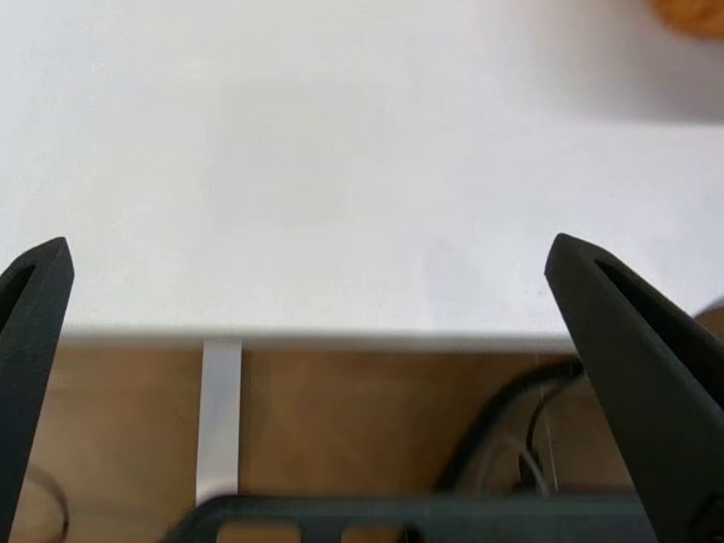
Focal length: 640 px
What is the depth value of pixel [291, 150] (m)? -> The camera is 0.326 metres from pixel [291, 150].
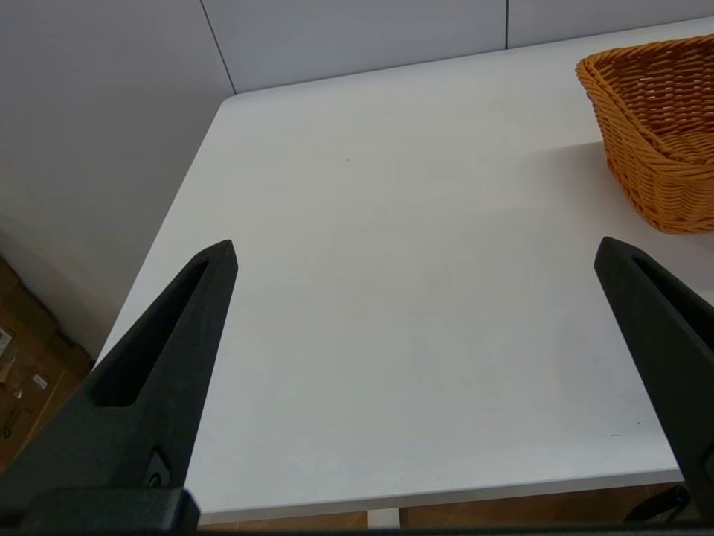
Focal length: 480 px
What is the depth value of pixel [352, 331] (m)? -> The camera is 0.356 metres from pixel [352, 331].
